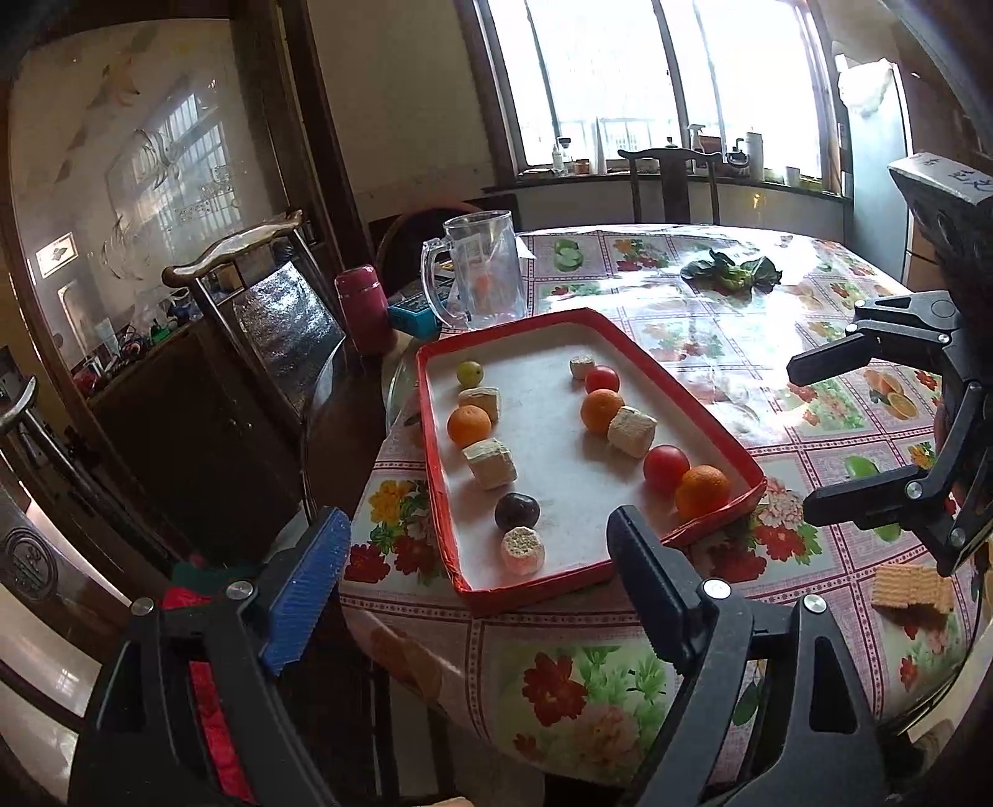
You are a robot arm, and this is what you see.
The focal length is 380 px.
**I'd like the distance from the camera to the pale cut cylinder. Answer in cm. Roughly is fine. Reply in plain English.**
Somewhere near 20 centimeters.

**Q: distance between the small green fruit near (470, 372) and the red-rimmed tray near (434, 447)? Answer in cm. Roughly is fine. Reply in plain English.**
It comes to 10 centimeters.

**The maroon flask: how wide? Answer in cm. Roughly is fine. Reply in plain English.**
roughly 7 centimeters

